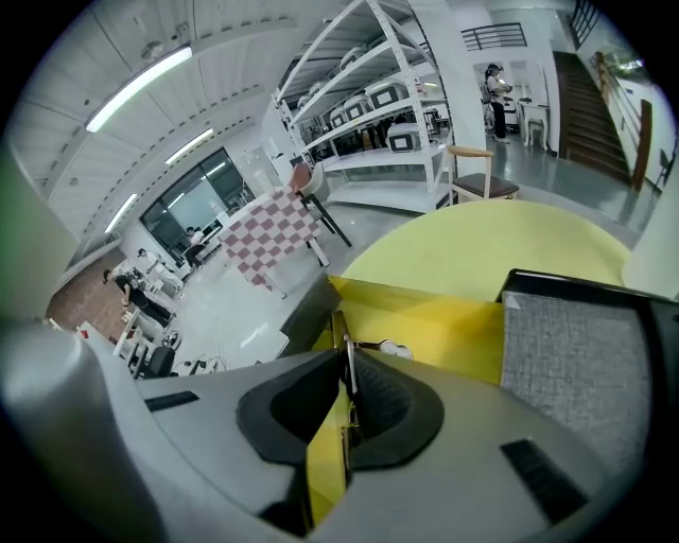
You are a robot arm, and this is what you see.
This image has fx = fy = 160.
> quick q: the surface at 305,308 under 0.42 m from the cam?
Yes
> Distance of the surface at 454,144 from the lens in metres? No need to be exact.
1.0 m
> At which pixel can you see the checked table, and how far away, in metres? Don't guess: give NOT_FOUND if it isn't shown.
279,239, 1.2 m
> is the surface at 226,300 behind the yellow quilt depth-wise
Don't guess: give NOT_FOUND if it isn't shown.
NOT_FOUND
